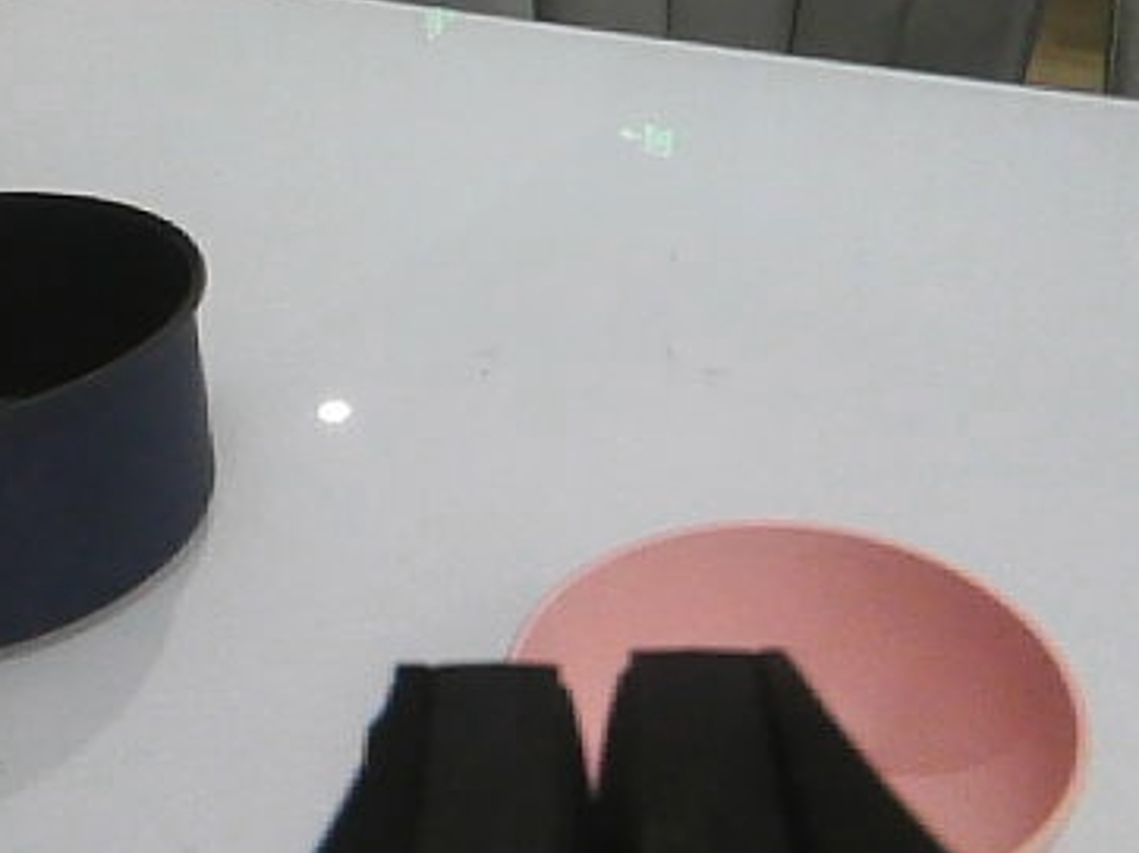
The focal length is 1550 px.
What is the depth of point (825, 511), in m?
0.533
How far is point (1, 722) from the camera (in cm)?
44.3
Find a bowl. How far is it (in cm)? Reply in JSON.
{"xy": [948, 687], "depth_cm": 40.0}
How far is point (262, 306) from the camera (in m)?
0.671
